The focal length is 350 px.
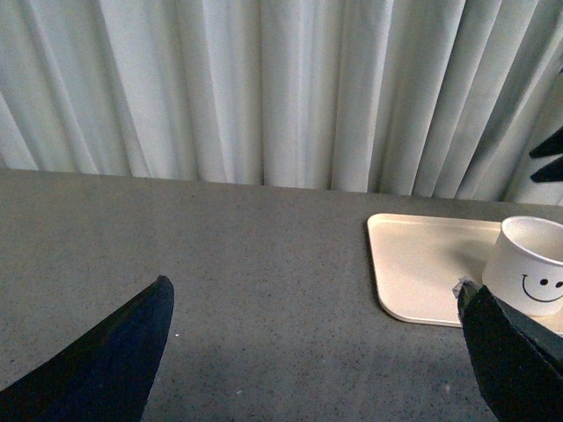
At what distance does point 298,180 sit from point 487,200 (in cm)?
37.2

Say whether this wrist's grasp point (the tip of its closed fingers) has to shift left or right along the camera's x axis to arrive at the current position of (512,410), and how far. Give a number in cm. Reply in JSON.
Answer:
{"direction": "right", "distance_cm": 4.3}

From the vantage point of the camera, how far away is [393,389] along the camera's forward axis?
331 millimetres

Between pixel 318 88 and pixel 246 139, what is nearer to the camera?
pixel 318 88

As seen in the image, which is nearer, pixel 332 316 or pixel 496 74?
pixel 332 316

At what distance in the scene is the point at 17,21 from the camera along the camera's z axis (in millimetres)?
561

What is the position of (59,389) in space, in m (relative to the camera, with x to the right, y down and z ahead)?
(-0.039, 0.030, 0.061)

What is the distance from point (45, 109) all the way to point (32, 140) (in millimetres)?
82

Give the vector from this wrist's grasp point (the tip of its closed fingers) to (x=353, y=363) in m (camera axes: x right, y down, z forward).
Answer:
(0.064, 0.128, 0.253)

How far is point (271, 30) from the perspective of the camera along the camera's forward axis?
528 mm

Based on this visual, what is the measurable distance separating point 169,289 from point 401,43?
0.574 m

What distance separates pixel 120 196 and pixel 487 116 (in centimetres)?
65.7

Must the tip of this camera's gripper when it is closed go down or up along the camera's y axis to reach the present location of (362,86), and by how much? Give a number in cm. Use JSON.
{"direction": "up", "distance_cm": 22.9}

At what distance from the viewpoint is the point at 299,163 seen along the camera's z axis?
2.194ft

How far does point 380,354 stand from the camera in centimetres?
36.4

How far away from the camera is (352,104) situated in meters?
0.585

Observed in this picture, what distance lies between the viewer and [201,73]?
57.3 centimetres

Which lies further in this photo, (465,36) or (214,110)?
(214,110)

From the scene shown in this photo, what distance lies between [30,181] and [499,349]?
0.850 meters

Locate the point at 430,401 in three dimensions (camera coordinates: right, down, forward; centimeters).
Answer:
(13.8, 17.1, 32.2)

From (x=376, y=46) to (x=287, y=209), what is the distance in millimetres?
296

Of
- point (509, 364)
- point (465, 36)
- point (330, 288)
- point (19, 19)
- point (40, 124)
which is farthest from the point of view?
point (40, 124)

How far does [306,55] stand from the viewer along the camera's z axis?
0.559 metres

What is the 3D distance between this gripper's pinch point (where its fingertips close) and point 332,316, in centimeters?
32.3

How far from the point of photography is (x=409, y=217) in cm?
58.9

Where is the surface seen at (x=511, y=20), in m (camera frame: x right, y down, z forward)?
(0.315, -0.268, 0.476)

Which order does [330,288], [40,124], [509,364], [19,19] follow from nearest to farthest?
1. [509,364]
2. [330,288]
3. [19,19]
4. [40,124]
